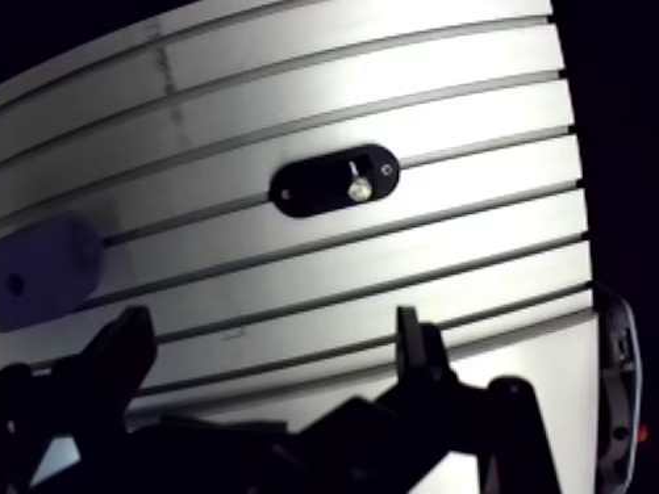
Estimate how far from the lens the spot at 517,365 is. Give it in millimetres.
440 millimetres.
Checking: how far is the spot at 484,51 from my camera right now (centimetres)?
38.1 centimetres.
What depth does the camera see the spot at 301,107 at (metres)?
0.391 metres.
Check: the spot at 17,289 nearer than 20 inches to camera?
Yes.
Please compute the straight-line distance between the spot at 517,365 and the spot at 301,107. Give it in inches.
11.9 inches.
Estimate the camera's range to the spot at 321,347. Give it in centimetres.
44.6 centimetres.
